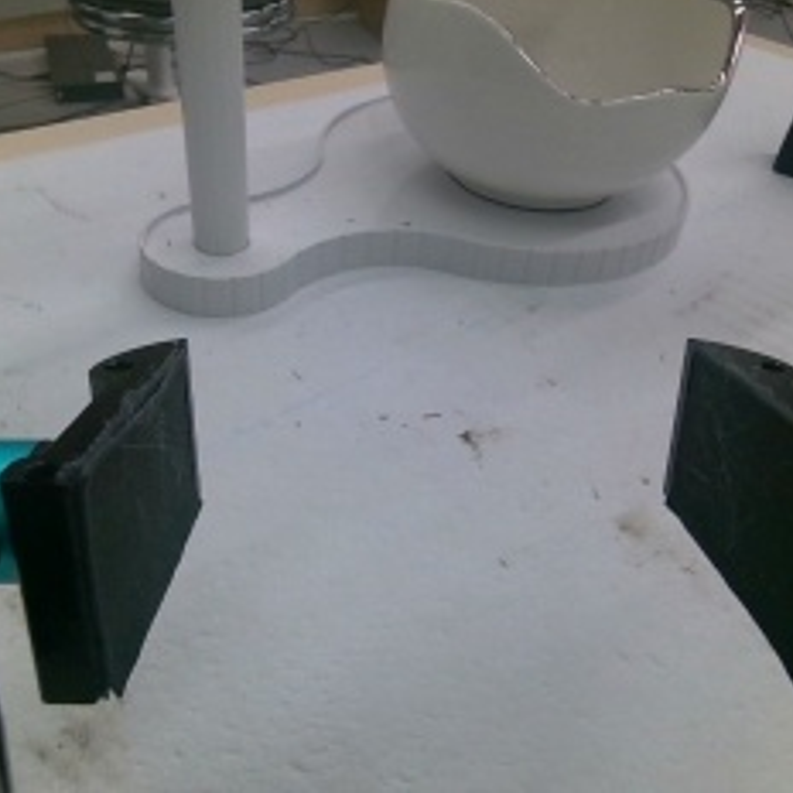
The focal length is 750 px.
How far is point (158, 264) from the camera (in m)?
0.256
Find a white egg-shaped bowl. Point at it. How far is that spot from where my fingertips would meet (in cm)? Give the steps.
Where the fingertips would meet: pixel (432, 432), depth ≈ 11.4 cm
White egg-shaped bowl: pixel (497, 100), depth ≈ 25.6 cm
Ahead = object depth − fingertip depth = 25.6 − 11.4 = 14.2 cm
Right of the fingertips ≈ 3.5 cm
Down from the fingertips ≈ -10.5 cm
Distance = √(ahead² + right² + down²) = √(14.2² + 3.5² + (-10.5)²) = 18.0 cm
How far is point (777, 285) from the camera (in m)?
0.302
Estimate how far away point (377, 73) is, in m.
0.464
